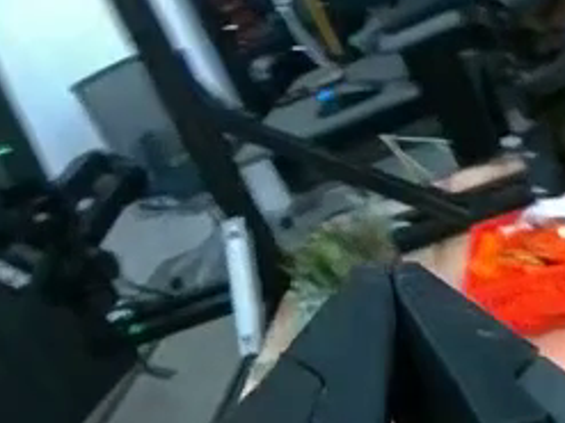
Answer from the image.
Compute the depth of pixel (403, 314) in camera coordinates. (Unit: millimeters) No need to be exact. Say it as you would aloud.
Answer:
Eighty-nine millimetres.
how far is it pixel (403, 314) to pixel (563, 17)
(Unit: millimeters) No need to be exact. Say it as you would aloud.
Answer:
Five hundred millimetres.
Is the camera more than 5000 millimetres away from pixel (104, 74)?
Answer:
No.
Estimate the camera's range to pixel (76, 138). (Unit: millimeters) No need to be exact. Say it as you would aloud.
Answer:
Three thousand two hundred seventeen millimetres.
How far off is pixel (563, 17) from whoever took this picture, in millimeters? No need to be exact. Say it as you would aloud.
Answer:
Five hundred twenty-three millimetres.
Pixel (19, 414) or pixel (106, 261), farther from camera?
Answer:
Pixel (19, 414).
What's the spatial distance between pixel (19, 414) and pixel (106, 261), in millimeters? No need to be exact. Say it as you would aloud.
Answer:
One thousand eight hundred sixty-five millimetres.
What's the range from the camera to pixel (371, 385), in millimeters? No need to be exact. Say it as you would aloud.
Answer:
Seventy millimetres.
